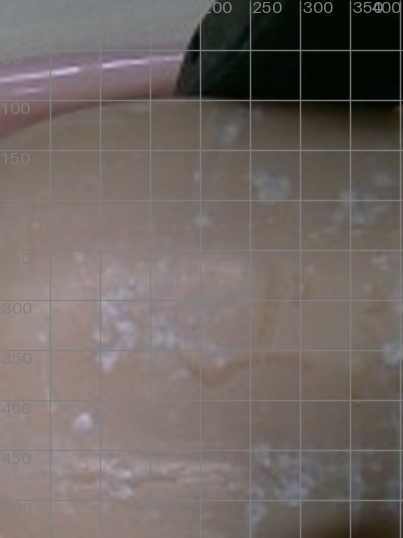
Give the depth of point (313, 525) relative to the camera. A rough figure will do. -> 7 cm
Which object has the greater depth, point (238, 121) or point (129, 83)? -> Point (129, 83)
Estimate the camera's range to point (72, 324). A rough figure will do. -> 7 cm
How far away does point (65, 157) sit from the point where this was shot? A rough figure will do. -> 8 cm
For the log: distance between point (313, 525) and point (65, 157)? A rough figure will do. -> 4 cm
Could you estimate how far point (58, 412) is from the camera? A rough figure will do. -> 7 cm
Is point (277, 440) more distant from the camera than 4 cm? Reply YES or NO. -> YES
